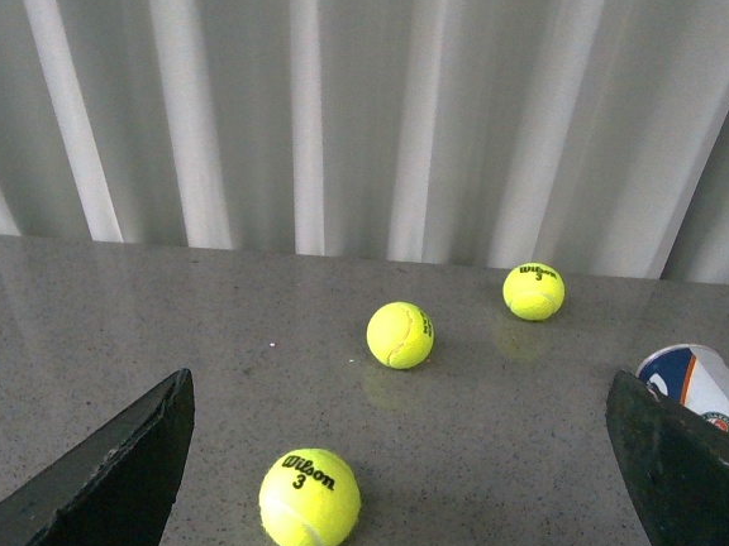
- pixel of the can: (699,384)
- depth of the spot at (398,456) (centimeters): 42
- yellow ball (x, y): (308,501)
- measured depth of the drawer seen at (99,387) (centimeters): not visible
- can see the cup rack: 0
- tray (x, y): tray not visible
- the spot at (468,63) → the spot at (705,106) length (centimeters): 28
